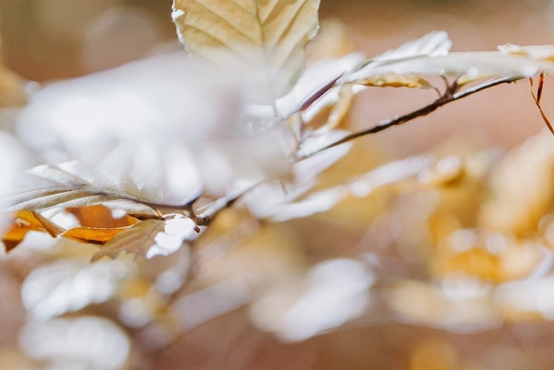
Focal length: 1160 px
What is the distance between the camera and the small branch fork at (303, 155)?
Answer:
394 mm
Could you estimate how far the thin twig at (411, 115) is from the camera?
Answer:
376 mm
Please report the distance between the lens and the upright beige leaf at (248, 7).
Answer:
391 mm
